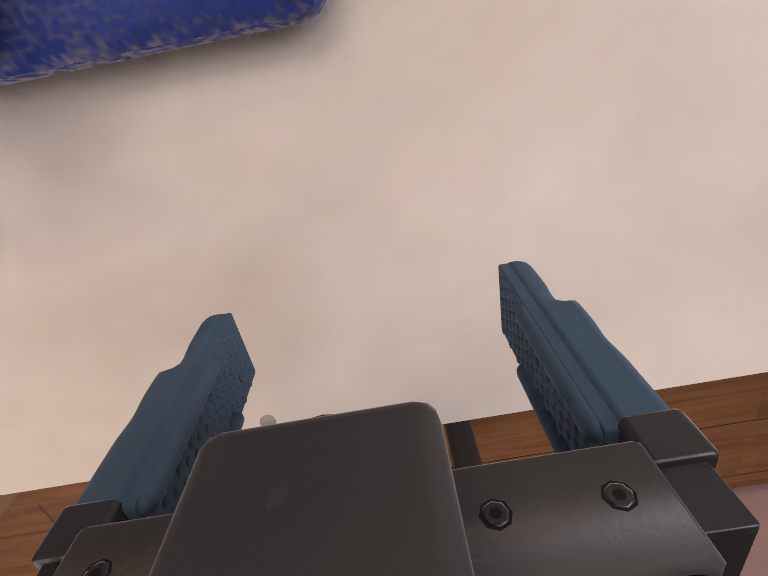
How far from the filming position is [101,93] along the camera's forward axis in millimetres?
224

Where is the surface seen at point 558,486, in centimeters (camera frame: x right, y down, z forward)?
(2.6, 3.0, 6.4)

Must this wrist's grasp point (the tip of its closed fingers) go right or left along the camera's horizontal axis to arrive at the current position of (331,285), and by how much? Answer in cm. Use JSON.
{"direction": "left", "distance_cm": 3.0}

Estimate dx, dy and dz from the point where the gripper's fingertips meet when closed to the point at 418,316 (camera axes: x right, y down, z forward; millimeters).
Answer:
(29, 8, 141)

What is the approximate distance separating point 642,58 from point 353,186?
16.8cm

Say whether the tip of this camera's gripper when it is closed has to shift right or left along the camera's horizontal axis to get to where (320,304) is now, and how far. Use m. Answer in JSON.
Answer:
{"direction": "left", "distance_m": 0.038}

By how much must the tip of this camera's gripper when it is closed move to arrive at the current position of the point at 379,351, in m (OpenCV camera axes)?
(0.002, 0.034, 0.155)

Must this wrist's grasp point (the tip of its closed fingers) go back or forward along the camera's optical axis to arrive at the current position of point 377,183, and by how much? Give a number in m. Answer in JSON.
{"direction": "forward", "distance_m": 0.095}

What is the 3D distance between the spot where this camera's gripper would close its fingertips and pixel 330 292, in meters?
0.13

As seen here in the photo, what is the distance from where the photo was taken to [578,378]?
96 mm

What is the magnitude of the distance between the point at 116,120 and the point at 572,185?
0.26 m

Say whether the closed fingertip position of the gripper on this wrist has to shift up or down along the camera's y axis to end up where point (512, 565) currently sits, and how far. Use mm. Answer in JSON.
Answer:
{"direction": "down", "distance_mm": 24}

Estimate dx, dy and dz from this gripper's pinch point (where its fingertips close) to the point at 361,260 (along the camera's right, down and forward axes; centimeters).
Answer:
(-0.9, -3.0, 11.9)

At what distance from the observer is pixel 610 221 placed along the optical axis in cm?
27.1

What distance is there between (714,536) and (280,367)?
28.1 centimetres

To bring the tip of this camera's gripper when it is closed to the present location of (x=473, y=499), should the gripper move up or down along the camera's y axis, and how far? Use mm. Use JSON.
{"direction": "down", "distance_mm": 20}

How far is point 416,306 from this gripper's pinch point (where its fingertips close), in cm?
14.0

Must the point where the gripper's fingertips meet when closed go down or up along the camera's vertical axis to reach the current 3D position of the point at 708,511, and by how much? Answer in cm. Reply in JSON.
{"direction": "down", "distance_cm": 2.3}

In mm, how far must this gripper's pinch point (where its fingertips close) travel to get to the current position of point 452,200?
130

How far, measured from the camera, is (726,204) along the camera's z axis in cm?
26.9
